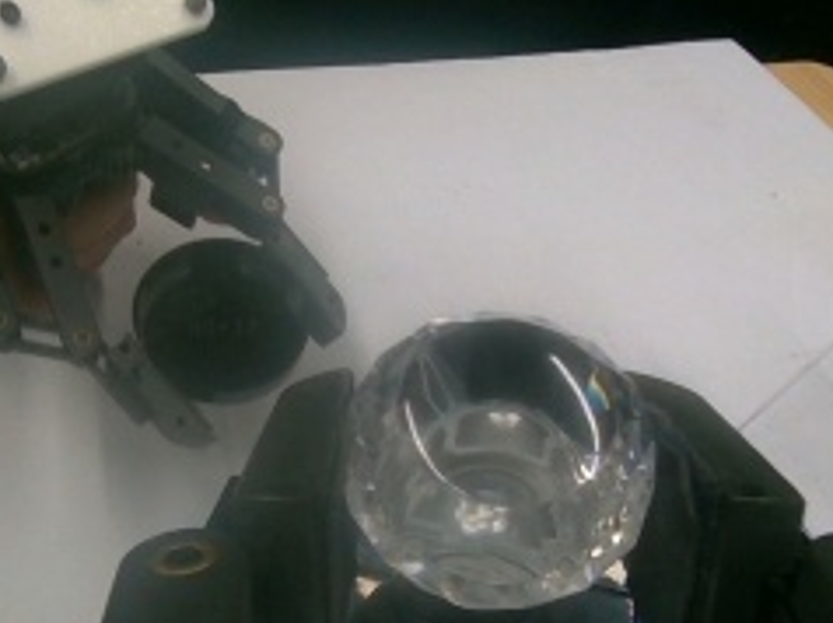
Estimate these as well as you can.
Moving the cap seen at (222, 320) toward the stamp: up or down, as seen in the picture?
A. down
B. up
A
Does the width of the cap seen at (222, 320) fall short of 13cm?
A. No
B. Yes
B
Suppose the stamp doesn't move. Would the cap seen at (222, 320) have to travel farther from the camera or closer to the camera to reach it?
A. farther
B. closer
B
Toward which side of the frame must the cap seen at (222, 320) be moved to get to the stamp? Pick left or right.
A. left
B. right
B
